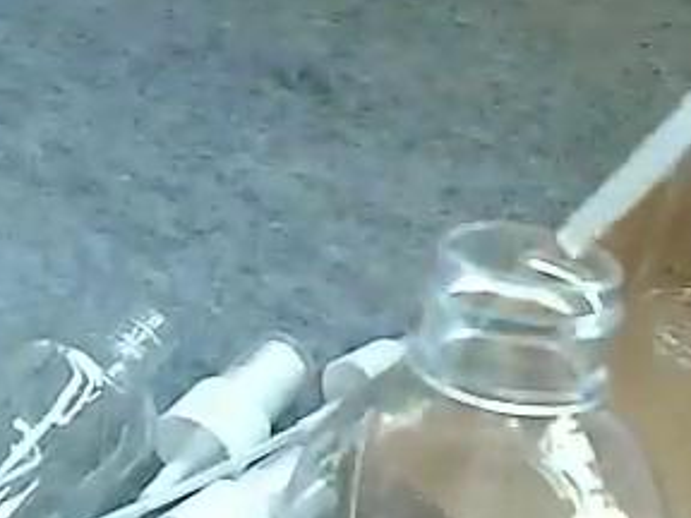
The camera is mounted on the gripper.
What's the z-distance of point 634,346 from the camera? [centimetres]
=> Close to 30.8 cm.
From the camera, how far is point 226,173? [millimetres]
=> Around 350 mm.
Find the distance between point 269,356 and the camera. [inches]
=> The camera is 10.8 in from point 269,356.
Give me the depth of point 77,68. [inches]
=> About 15.1 in from the camera.
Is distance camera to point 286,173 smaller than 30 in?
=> Yes.
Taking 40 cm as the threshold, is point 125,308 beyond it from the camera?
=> No.
